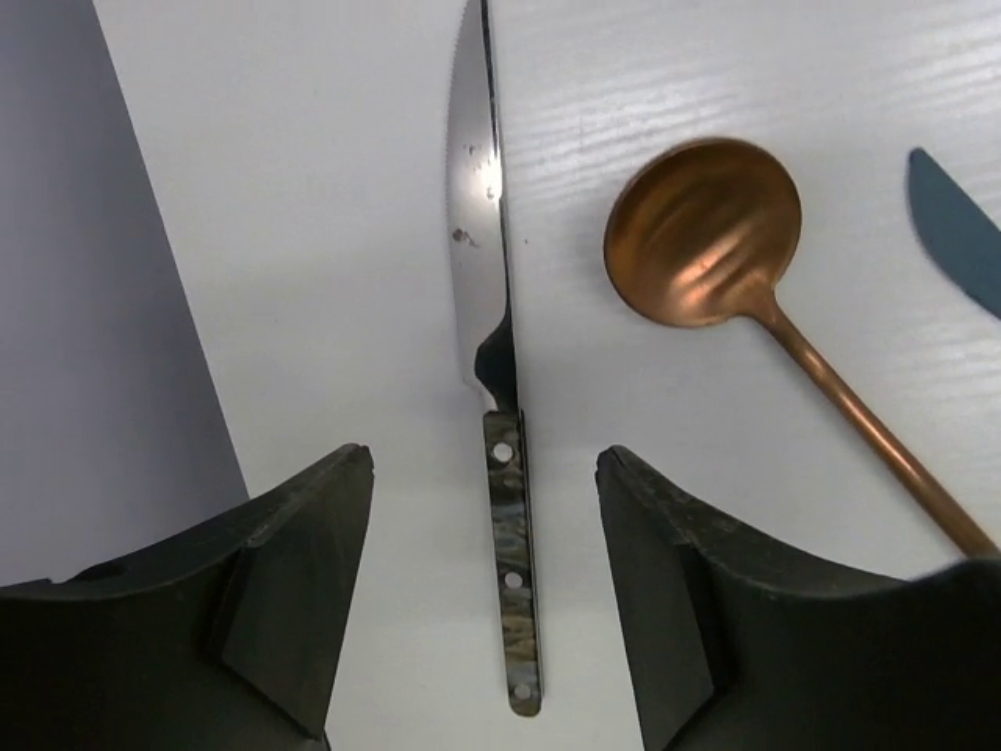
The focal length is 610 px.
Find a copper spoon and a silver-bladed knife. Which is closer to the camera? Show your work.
Copper spoon: at (704, 226), depth ≈ 14.5 cm
Silver-bladed knife: at (477, 233), depth ≈ 17.9 cm
Compare the depths: 14.5 < 17.9
Closer to the camera: copper spoon
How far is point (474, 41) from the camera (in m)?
0.164
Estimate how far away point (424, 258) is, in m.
0.185
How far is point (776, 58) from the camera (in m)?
0.148
